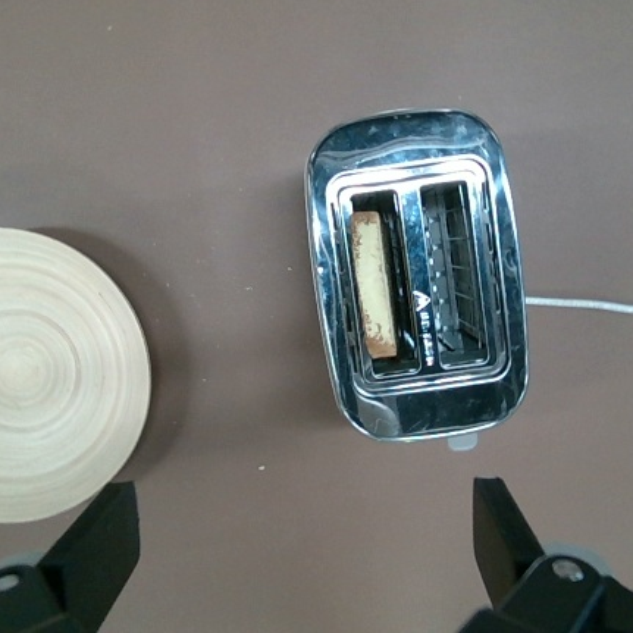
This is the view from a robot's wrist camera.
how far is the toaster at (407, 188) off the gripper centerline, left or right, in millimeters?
About 60 mm to the right.
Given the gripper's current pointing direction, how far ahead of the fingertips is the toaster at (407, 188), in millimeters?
Around 266 mm to go.
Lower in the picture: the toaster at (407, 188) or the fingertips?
In the picture, the fingertips appear lower than the toaster at (407, 188).
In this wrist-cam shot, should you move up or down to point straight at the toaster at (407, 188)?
It has to go up to point at the toaster at (407, 188).
